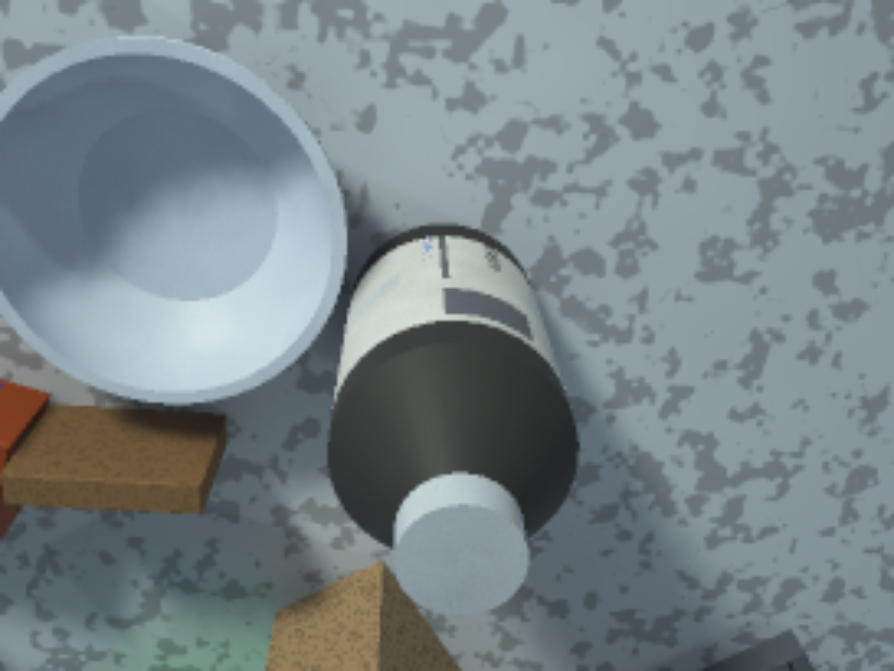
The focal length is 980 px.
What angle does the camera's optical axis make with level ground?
Approximately 67 deg
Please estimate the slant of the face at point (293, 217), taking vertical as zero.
Approximately 52 deg
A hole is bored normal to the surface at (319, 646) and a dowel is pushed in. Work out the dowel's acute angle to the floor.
Approximately 0 deg
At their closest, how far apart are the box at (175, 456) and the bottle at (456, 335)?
Approximately 2.2 in
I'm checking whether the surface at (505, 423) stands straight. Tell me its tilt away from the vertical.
Approximately 34 deg
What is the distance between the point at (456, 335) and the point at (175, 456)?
Approximately 5.3 in
